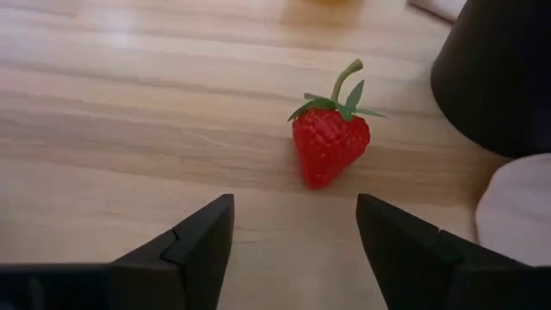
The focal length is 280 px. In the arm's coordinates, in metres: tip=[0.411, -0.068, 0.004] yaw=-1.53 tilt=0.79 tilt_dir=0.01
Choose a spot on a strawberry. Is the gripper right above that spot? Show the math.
Strawberry: pixel (330, 147)
Spot straight below the gripper: (296, 213)
Gap right in the image: about 0.011 m
Gap up in the image: about 0.021 m
Image right, in the arm's axes = (cos(yaw), sin(yaw)) = (cos(-1.53), sin(-1.53)) = (0.041, -0.999)
Image up, in the arm's axes = (-sin(yaw), cos(yaw)) = (0.999, 0.041)
Move = gap right * image right + gap up * image up = 0.011 * (0.041, -0.999) + 0.021 * (0.999, 0.041) = (0.021, -0.010) m
Target = tip + move = (0.411, -0.068) + (0.021, -0.010) = (0.432, -0.078) m
Length of the move = sqrt(0.021^2 + (-0.010)^2) = 0.023 m
Lined up (within 0.02 m)? 0.023 >= 0.02, so no
